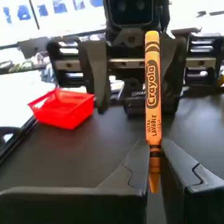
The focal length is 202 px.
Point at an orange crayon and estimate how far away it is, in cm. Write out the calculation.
Position in the image: (151, 87)
Opposite edges: (152, 30), (154, 193)
Size in pixels = sqrt((154 - 152)^2 + (193 - 30)^2) = 163 px
Actual size: about 8.1 cm
Depth = focal length * actual size / size in pixels = 202 * 8.1 / 163 = 10.0 cm
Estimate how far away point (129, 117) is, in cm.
51.0
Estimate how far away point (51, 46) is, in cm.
22.1
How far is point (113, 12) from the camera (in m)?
0.19
